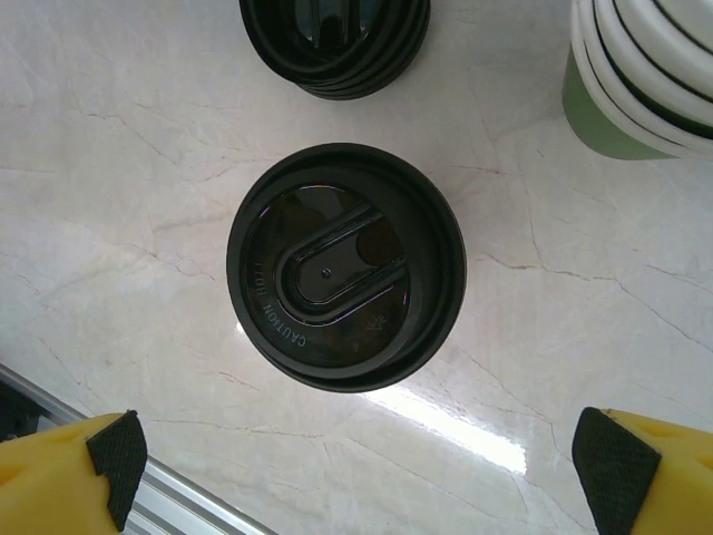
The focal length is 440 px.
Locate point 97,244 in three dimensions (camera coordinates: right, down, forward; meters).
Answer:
(-0.192, -0.018, 0.329)

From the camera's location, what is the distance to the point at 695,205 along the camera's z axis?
0.212 m

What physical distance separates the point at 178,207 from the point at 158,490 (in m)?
0.216

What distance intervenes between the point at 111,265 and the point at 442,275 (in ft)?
0.912

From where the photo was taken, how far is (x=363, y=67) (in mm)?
203

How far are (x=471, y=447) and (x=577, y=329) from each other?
9.2 cm

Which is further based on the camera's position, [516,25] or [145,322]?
[145,322]

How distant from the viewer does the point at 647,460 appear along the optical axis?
0.232 ft

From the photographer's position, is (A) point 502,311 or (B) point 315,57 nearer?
(B) point 315,57

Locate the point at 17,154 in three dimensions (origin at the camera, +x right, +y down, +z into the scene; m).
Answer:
(-0.264, -0.091, 0.343)

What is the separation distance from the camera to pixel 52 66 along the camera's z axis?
1.060ft

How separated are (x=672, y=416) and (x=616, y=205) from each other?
0.371 ft

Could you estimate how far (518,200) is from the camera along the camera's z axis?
23.6 centimetres

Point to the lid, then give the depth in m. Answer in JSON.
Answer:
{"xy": [345, 268], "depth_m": 0.145}

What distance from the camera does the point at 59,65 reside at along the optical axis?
0.321 metres

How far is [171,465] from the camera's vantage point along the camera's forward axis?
330 mm

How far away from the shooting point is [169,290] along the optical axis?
313 mm

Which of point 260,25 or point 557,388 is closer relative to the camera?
point 260,25
